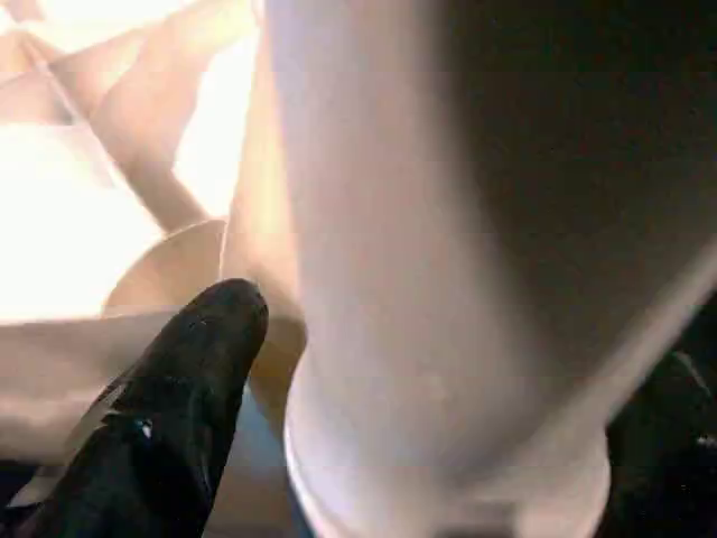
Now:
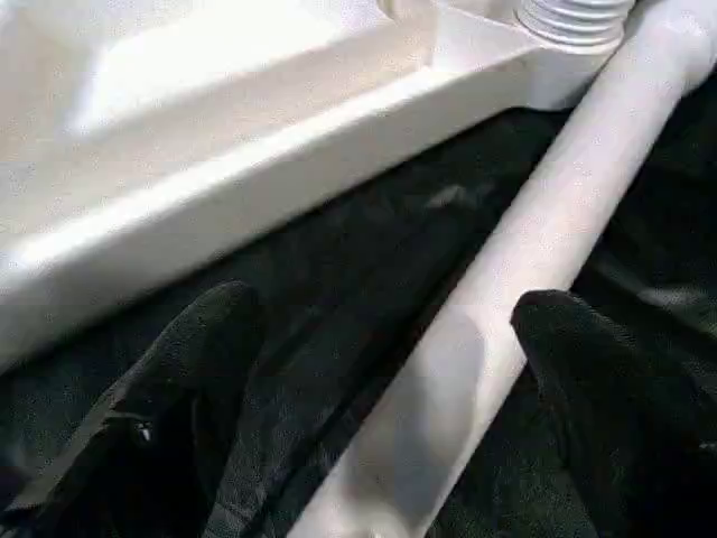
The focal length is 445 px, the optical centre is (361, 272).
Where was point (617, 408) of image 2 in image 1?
on the gripper
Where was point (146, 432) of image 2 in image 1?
on the gripper
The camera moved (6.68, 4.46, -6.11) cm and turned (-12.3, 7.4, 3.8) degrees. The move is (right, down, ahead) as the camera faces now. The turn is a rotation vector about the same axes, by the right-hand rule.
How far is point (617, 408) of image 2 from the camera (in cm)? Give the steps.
Match in image 1: it moves with the camera, so can't triangulate
Depth ≈ 6.9 cm
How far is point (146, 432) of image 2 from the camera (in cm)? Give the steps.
Match in image 1: it moves with the camera, so can't triangulate
Depth ≈ 6.4 cm
